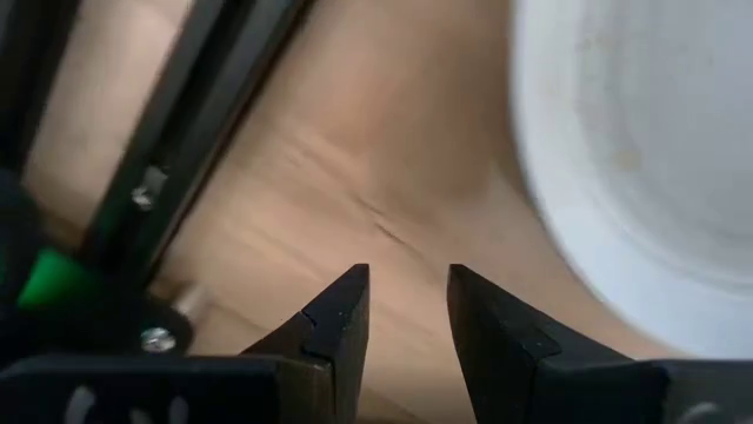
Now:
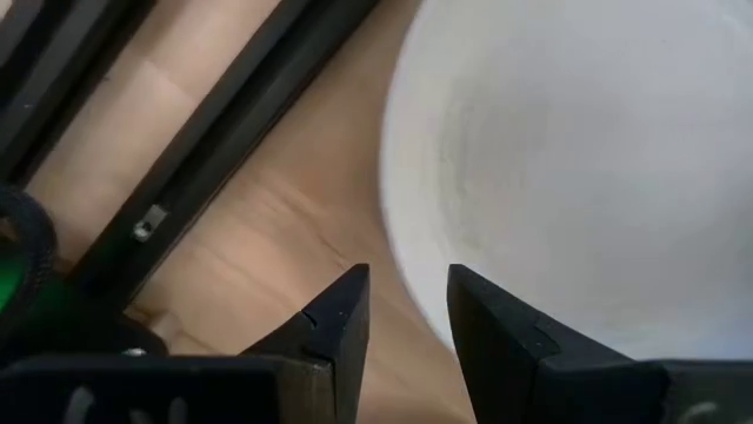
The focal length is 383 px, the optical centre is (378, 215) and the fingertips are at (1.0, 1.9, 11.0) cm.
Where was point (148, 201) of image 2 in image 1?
[142, 163]
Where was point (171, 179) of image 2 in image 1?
[162, 134]
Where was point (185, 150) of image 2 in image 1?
[172, 94]
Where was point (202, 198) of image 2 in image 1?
[203, 155]
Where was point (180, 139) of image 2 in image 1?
[163, 81]
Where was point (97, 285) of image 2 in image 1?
[108, 261]
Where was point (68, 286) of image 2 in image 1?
[79, 263]
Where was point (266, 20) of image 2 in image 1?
out of view
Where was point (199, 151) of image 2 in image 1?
[191, 95]
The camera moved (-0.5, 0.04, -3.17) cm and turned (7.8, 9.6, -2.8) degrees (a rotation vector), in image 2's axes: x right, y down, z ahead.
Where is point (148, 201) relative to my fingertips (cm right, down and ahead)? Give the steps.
Match in image 1: (142, 163)
Lens distortion: small
Corrected for the turn = (142, 163) rotated by (-7.8, -9.6, 2.8) degrees = (48, 198)
Disparity in x = 48 − 148 = -100 px
Pixels from centre = 48 − 378 = -330 px
Depth = (focal length × move right − pixels from centre × move ahead) / disparity = (383 × (-0.5) − (-330) × (-3.17)) / (-100) = (-191.5 − 1046.1) / (-100) = -1237.6 / (-100) = 12.4 cm
Right of the camera = (x − centre x) × depth / focal length = (148 − 378) × 12.4 / 383 = -7.4 cm
Down from the camera = (y − centre y) × depth / focal length = (201 − 215) × 12.4 / 383 = -0.5 cm
From the fingertips = (right, down, depth) − fingertips = (-7.4, -0.5, 12.4) − (1.0, 1.9, 11.0) = (-8.4, -2.4, 1.4) cm
Would the fingertips close on that exact spot? no
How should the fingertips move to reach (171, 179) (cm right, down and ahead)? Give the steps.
Match in image 1: (162, 134)
Lens distortion: small
Corrected for the turn = (162, 134) rotated by (-7.8, -9.6, 2.8) degrees = (78, 168)
Disparity in x = 78 − 171 = -93 px
Pixels from centre = 78 − 378 = -300 px
Depth = (focal length × move right − pixels from centre × move ahead) / disparity = (383 × (-0.5) − (-300) × (-3.17)) / (-93) = (-191.5 − 951) / (-93) = -1142.5 / (-93) = 12.3 cm
Right of the camera = (x − centre x) × depth / focal length = (171 − 378) × 12.3 / 383 = -6.6 cm
Down from the camera = (y − centre y) × depth / focal length = (179 − 215) × 12.3 / 383 = -1.2 cm
From the fingertips = (right, down, depth) − fingertips = (-6.6, -1.2, 12.3) − (1.0, 1.9, 11.0) = (-7.6, -3.1, 1.3) cm
Would the fingertips close on that exact spot? no
